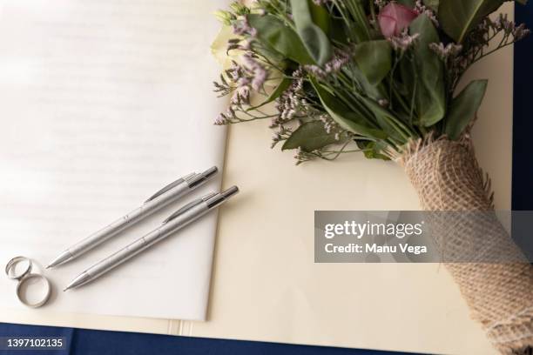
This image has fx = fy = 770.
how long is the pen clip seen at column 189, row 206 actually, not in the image 4.4 cm.
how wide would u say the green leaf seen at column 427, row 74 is 2.4 cm.
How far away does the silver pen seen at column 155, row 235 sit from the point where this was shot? 54.9 cm.
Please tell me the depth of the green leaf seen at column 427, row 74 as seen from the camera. 47.8 cm.
